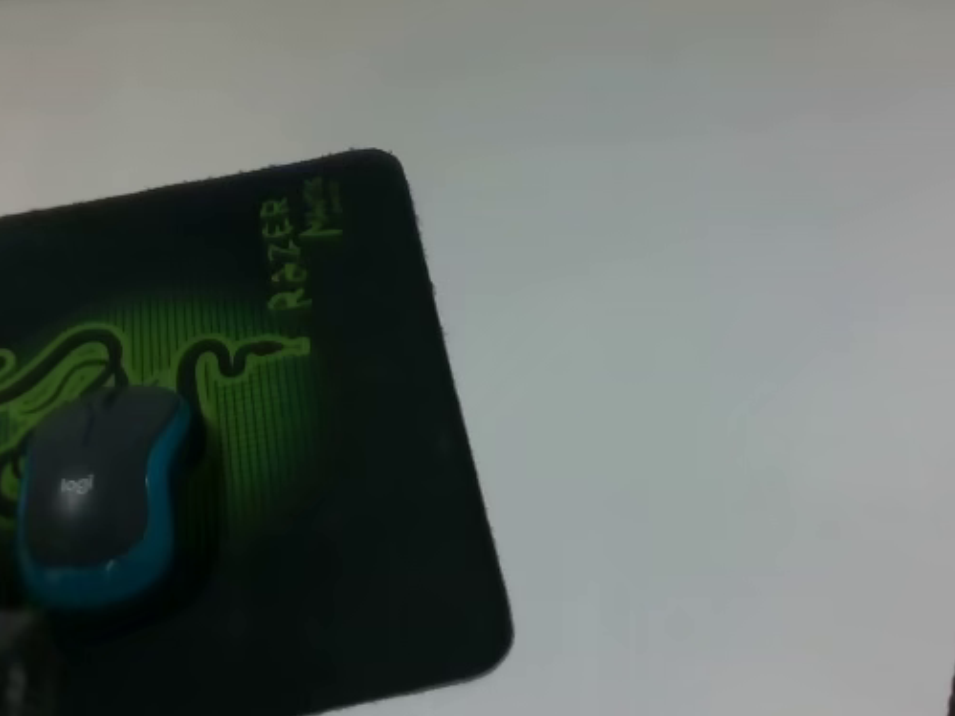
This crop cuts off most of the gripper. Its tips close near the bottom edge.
Operator: Lateral shift needed to align the end effector with the mouse? Use a full sentence.
Robot: The lateral shift required before the jaws line up with the mouse is 0.126 m to the left.
Operator: The mouse: how far in front of the fingers, along the direction the hand points? Use a full sentence.
Robot: The forward distance from the fingertips along the gripper's pointing direction to the mouse is 0.251 m.
